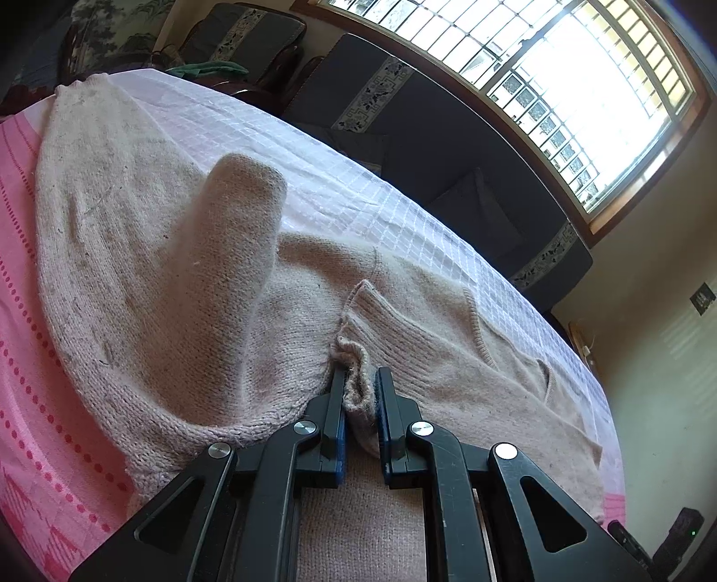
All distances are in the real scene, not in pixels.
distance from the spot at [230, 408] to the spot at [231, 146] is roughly 22 centimeters
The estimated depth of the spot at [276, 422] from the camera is 9 centimeters.
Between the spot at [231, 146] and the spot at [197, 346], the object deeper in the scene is the spot at [231, 146].
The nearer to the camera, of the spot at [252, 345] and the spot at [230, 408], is the spot at [230, 408].
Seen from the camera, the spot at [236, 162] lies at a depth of 10 centimeters.
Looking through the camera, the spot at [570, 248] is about 102 centimeters away.
